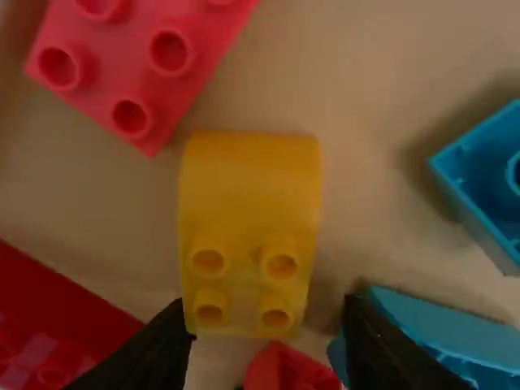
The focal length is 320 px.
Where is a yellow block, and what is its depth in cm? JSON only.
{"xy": [248, 236], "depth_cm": 7.2}
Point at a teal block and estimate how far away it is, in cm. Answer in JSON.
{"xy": [487, 179], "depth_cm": 7.2}
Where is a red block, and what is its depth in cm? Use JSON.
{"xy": [139, 66], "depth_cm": 6.8}
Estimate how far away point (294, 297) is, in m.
0.079
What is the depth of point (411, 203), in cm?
9.3
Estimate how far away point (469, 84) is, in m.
0.077
